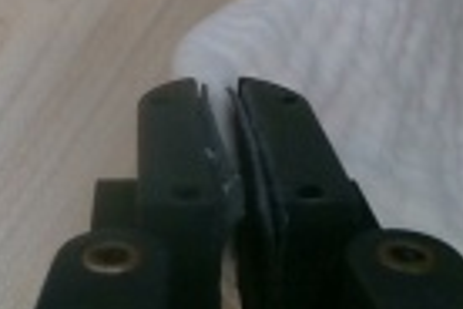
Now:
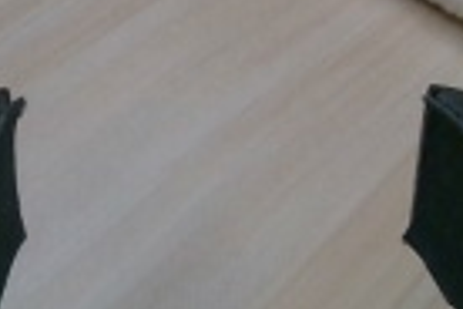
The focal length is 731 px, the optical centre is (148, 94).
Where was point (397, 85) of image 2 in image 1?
out of view
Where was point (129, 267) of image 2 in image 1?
out of view
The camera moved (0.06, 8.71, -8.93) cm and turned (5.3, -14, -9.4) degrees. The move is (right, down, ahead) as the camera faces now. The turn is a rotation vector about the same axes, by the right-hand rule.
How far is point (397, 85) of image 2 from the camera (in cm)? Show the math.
Match in image 1: out of view, so can't triangulate
Estimated depth ≈ 21.5 cm
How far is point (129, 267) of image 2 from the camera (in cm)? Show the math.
Match in image 1: out of view, so can't triangulate
Estimated depth ≈ 17.4 cm
